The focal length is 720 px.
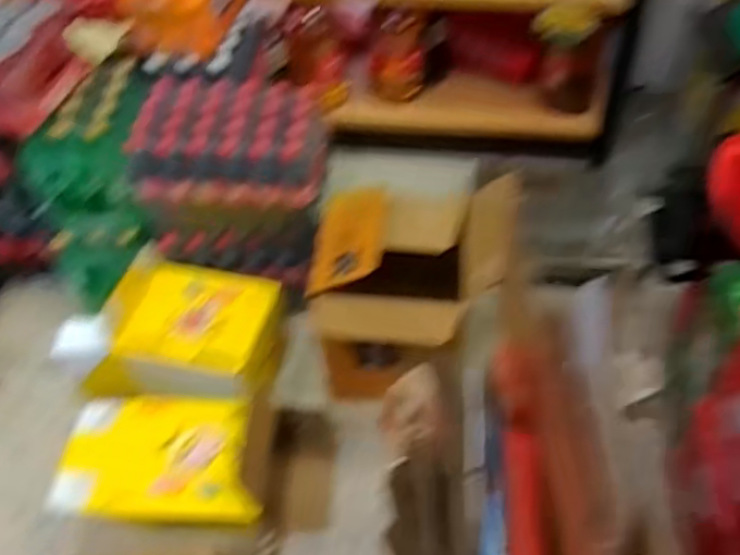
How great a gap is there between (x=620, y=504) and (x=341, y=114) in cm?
187.1

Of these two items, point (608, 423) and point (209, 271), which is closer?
point (608, 423)

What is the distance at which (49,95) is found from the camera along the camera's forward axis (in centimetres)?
152.6

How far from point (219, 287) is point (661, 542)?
1.216 m

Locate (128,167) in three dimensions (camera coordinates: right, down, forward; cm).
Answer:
(-50.7, -23.3, 154.8)

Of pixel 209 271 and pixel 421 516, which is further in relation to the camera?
pixel 209 271

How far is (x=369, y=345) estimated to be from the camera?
4.913 feet

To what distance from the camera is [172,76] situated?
163.6 cm

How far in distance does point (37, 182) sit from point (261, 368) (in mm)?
618

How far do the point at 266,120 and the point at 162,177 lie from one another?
253mm

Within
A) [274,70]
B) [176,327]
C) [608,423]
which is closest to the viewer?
[608,423]

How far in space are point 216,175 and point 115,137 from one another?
221 millimetres

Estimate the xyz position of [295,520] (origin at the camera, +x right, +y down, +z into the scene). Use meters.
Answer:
(-0.158, 0.516, 1.541)

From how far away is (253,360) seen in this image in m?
1.519

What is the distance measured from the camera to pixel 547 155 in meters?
2.213

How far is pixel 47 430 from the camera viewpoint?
1.651m

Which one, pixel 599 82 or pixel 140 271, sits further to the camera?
pixel 599 82

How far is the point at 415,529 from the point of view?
79.4 cm

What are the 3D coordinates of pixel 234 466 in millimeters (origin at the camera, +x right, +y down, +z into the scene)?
(-241, 337, 1300)

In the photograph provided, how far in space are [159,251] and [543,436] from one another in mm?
1182

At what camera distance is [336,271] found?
1364 millimetres

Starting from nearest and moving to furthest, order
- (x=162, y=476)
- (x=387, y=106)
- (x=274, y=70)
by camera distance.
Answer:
(x=162, y=476), (x=274, y=70), (x=387, y=106)

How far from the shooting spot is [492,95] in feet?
7.358
